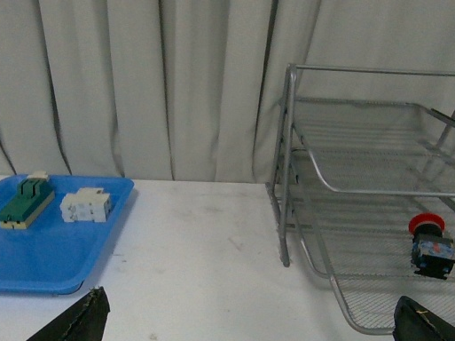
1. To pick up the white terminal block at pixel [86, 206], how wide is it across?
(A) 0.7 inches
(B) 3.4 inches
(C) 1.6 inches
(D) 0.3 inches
B
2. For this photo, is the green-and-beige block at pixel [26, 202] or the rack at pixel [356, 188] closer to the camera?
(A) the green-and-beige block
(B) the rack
B
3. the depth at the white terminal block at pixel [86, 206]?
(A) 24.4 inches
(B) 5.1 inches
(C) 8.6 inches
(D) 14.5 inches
A
